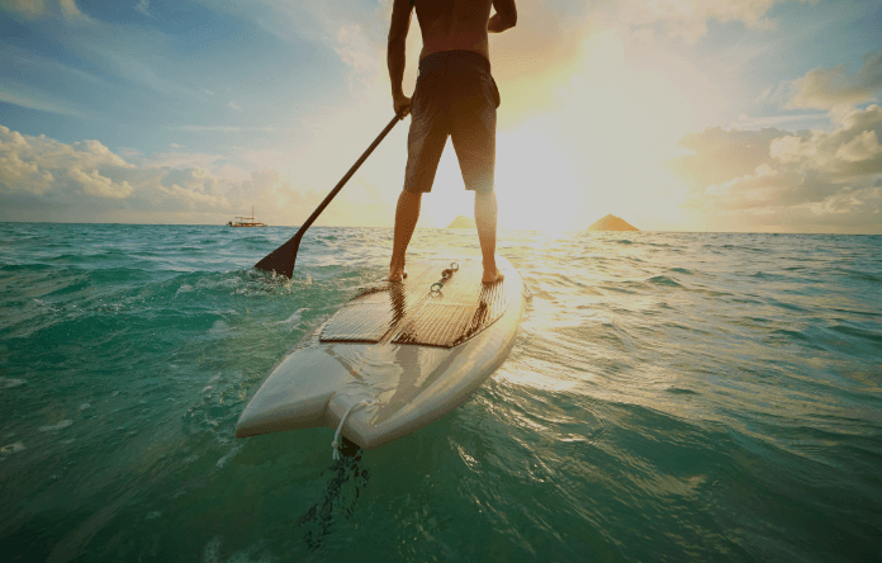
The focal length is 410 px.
How big is the dark board shorts along its longest side? (in metres) A rough figure will do.

Probably 0.5 m.

please estimate depth for the dark board shorts
(in metres) A rough figure will do.

Somewhere near 1.6 m.

